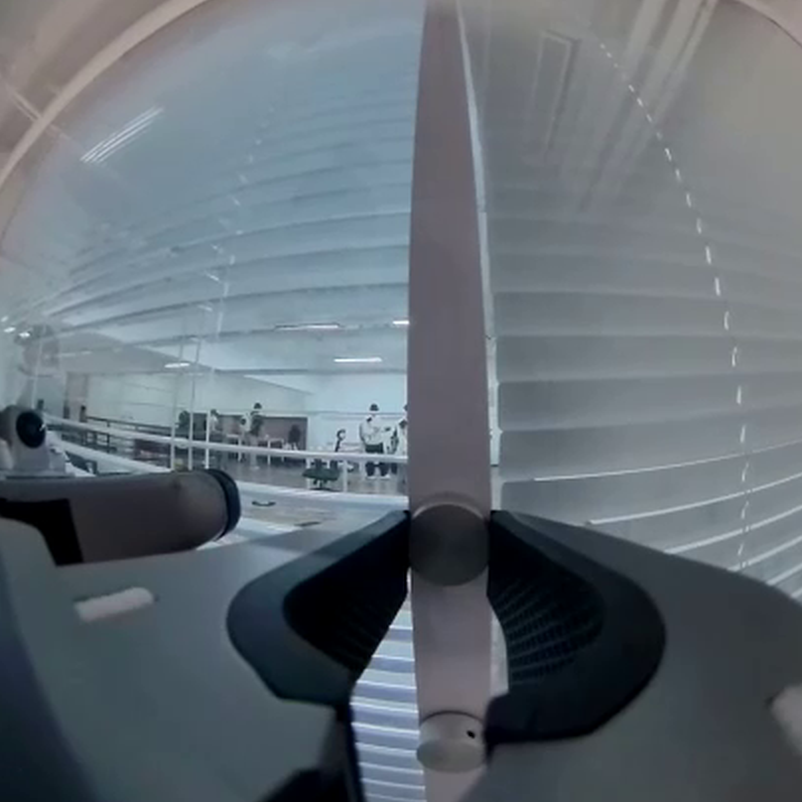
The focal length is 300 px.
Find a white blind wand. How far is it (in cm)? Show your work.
Position in the image: (447, 358)
Edges: (409, 411), (487, 411)
Span in the image = 487 − 409 = 78 px
Physical span ≈ 2.9 cm
Distance = focal length × physical span / span in the image = 300 × 2.9 / 78 = 11.2 cm
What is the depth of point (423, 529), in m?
0.100
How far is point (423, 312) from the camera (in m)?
0.114
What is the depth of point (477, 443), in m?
0.107
